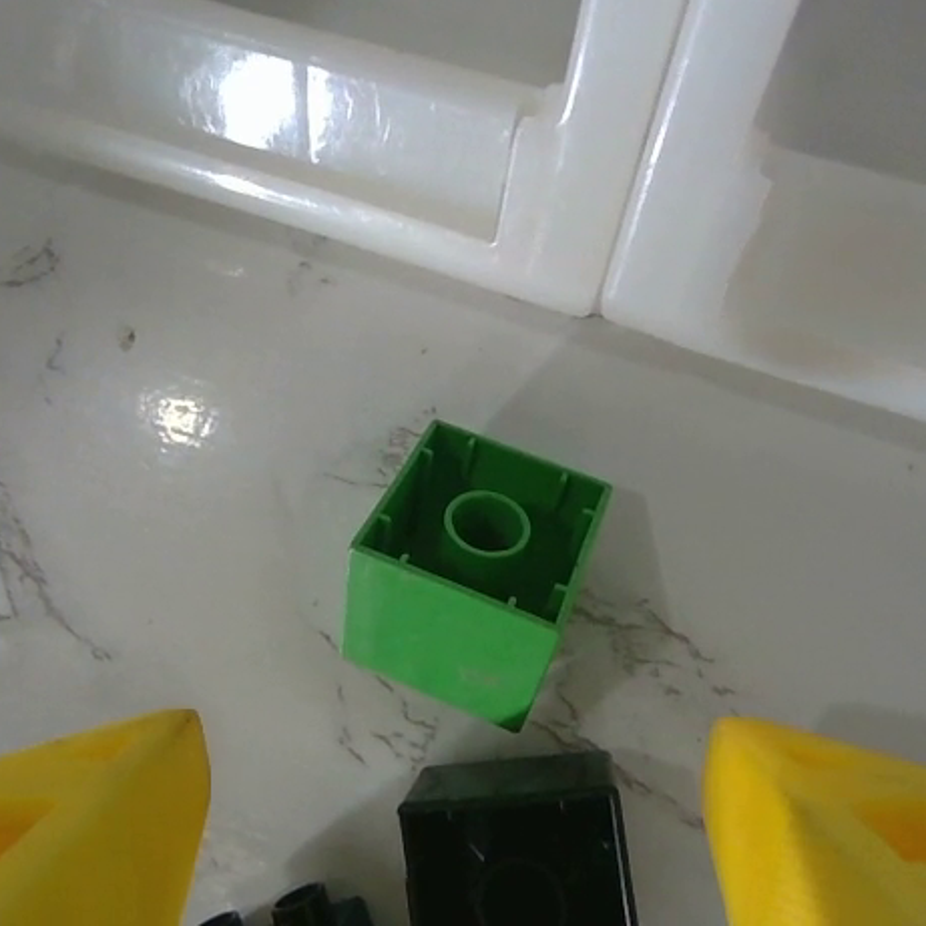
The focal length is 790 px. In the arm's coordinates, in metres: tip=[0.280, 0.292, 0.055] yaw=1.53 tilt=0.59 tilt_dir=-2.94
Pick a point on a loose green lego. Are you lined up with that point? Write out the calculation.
Loose green lego: at (479, 571)
Spot straight below the gripper: (483, 714)
Gap right in the picture ≈ 0.001 m
Gap up in the picture ≈ 0.021 m
Picture right, in the arm's axes = (cos(yaw), sin(yaw)) = (cos(1.53), sin(1.53)) = (0.041, 0.999)
Picture up, in the arm's axes = (-sin(yaw), cos(yaw)) = (-0.999, 0.041)
Move = gap right * picture right + gap up * picture up = 0.001 * (0.041, 0.999) + 0.021 * (-0.999, 0.041) = (-0.021, 0.002) m
Goal = tip + move = (0.280, 0.292) + (-0.021, 0.002) = (0.259, 0.294) m
Distance to move = sqrt((-0.021)^2 + 0.002^2) = 0.021 m
Lined up (within 0.02 m)? 0.021 >= 0.02, so no
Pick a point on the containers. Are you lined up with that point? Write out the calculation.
Containers: at (609, 153)
Spot straight below the gripper: (483, 714)
Gap right in the picture ≈ 0.019 m
Gap up in the picture ≈ 0.072 m
Picture right, in the arm's axes = (cos(yaw), sin(yaw)) = (cos(1.53), sin(1.53)) = (0.041, 0.999)
Picture up, in the arm's axes = (-sin(yaw), cos(yaw)) = (-0.999, 0.041)
Move = gap right * picture right + gap up * picture up = 0.019 * (0.041, 0.999) + 0.072 * (-0.999, 0.041) = (-0.071, 0.022) m
Goal = tip + move = (0.280, 0.292) + (-0.071, 0.022) = (0.209, 0.314) m
Distance to move = sqrt((-0.071)^2 + 0.022^2) = 0.074 m
Lined up (within 0.02 m)? 0.074 >= 0.02, so no
